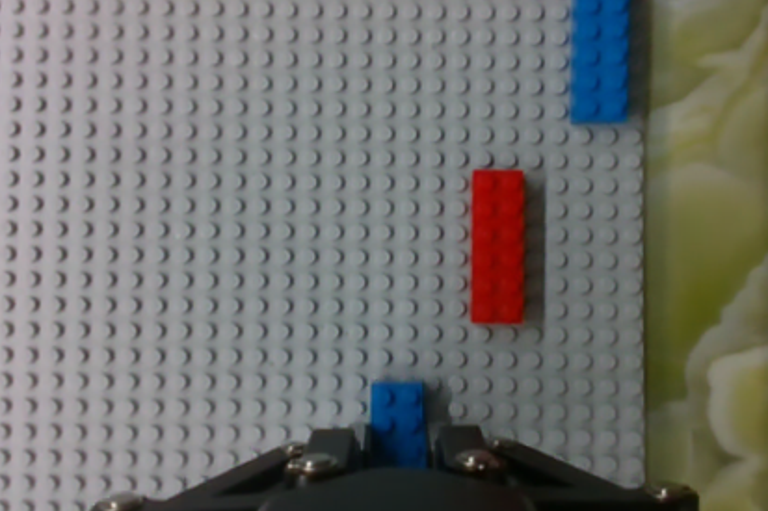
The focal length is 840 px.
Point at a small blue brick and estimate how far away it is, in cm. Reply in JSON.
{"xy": [398, 420], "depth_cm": 25.3}
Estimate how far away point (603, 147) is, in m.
0.27
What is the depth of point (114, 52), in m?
0.27
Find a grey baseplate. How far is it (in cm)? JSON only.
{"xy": [147, 235], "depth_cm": 26.8}
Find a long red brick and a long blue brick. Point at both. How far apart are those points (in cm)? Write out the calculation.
Long red brick: pixel (499, 246), depth ≈ 25.7 cm
Long blue brick: pixel (599, 47), depth ≈ 26.0 cm
Difference across the image ≈ 6.9 cm
Depth difference = 26.0 − 25.7 = 0.3 cm
Straight-line distance = √(difference across the image² + depth difference²) = √(6.9² + 0.3²) = 6.9 cm
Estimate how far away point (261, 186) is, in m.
0.27
